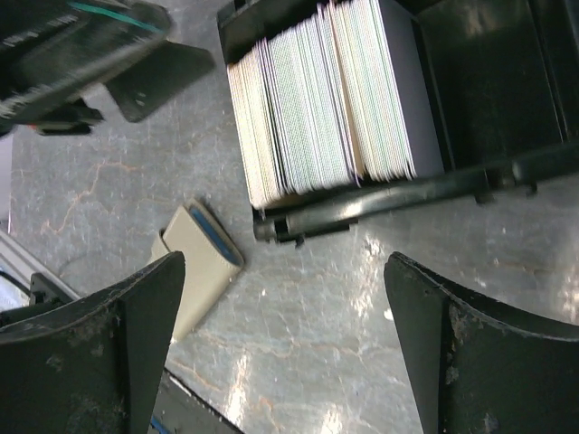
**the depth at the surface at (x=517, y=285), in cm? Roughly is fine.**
18

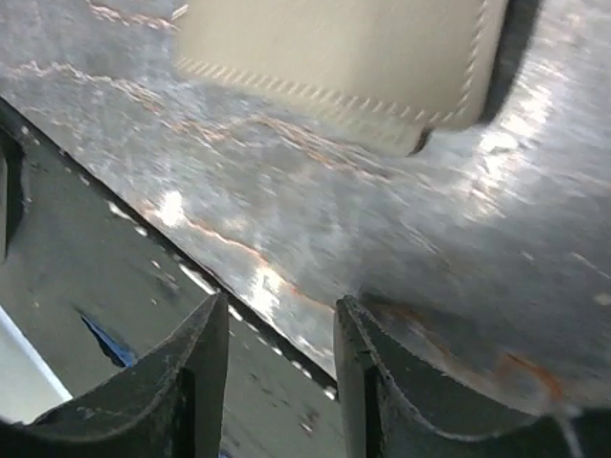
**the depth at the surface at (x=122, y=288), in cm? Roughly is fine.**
22

